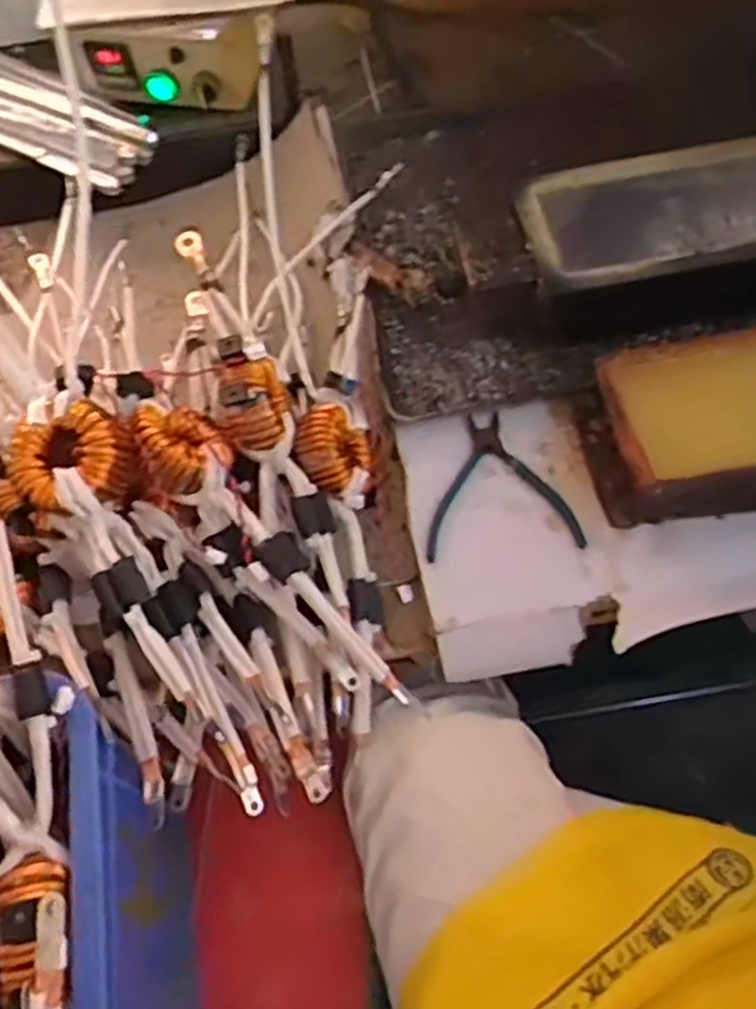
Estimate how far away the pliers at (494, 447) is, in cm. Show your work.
Opposite edges: (426, 540), (587, 540)
Physical span across the view: about 13.7 cm
Span in pixels = 587 - 426 = 161 px
Focal length: about 790 px
Distance from the camera = focal length * physical span / span in pixels = 790 * 13.7 / 161 = 67.2 cm
